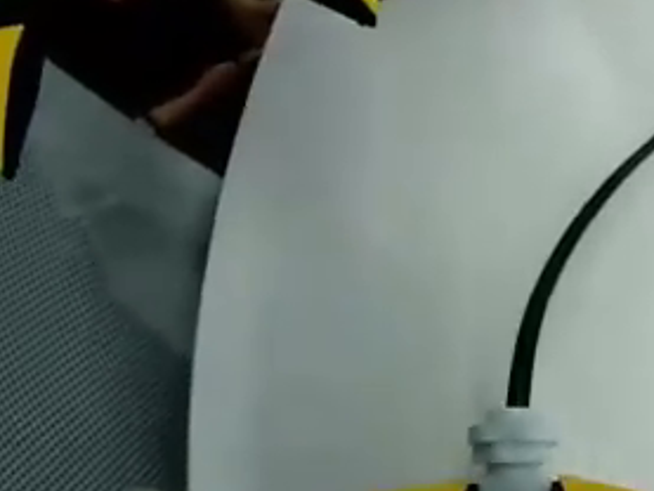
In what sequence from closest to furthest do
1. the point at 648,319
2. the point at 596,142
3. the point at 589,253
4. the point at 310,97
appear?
the point at 648,319, the point at 589,253, the point at 596,142, the point at 310,97

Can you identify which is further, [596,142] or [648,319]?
[596,142]

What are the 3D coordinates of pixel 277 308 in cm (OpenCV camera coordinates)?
(-2.6, 3.1, 25.4)

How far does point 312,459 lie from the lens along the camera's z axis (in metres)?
0.203

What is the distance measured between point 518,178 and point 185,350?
21.0cm

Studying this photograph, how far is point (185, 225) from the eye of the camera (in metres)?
0.313

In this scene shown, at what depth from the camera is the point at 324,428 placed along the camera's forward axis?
20.8cm

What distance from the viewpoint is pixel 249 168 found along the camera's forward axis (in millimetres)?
328

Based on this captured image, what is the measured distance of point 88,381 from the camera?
0.800 feet

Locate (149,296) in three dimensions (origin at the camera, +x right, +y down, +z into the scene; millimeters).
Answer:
(-107, 29, 284)

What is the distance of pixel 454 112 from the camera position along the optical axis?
280mm

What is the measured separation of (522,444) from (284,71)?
0.342 m

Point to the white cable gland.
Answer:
(518, 444)

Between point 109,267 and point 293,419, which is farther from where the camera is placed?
point 109,267

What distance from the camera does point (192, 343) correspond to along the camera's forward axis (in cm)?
28.9

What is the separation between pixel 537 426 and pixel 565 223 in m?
0.130

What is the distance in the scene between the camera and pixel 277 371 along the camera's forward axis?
0.234 m

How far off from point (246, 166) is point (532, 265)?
7.92 inches

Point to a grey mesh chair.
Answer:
[27,364]
